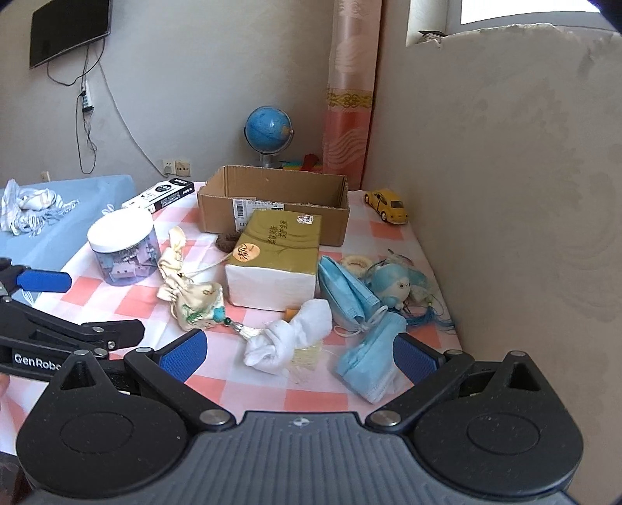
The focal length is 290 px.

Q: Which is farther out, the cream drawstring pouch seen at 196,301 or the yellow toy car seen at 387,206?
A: The yellow toy car.
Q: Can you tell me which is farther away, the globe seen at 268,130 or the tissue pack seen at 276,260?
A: The globe.
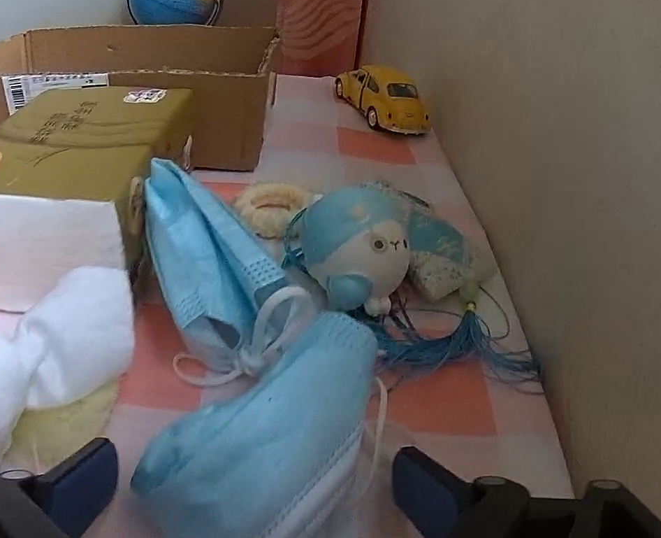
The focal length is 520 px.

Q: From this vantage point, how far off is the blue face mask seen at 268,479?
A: 12.5 cm.
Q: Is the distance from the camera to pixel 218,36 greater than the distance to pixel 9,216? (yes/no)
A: Yes.
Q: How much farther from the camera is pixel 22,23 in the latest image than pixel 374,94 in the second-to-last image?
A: 25.9 cm.
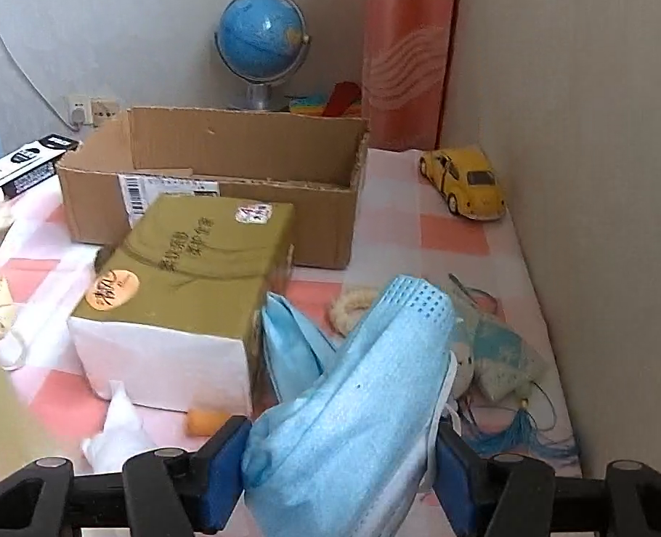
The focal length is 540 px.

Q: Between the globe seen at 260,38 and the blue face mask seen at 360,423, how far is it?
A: 112.0 cm.
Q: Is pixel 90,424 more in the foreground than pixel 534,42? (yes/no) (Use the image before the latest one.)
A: Yes.
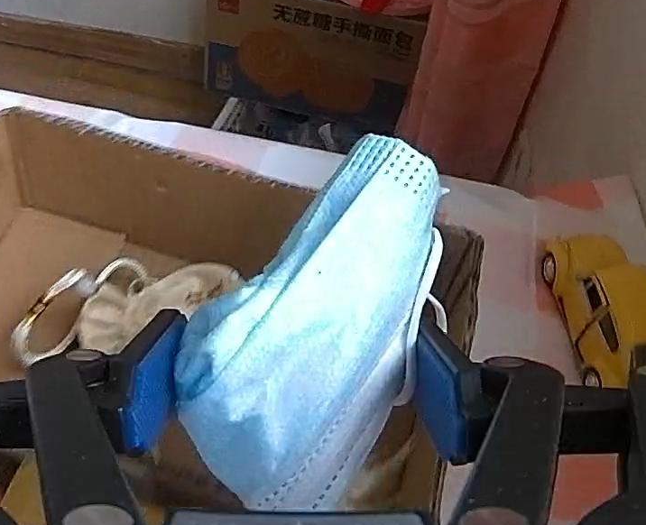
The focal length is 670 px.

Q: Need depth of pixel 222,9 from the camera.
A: 95.7 cm.
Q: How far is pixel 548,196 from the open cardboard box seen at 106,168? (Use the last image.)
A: 28.5 cm.
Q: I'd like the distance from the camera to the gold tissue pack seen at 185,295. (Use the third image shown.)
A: 26.4 cm.
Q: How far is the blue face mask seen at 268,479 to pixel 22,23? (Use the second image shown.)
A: 146.7 cm.
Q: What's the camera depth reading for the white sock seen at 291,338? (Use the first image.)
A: 25.9 cm.
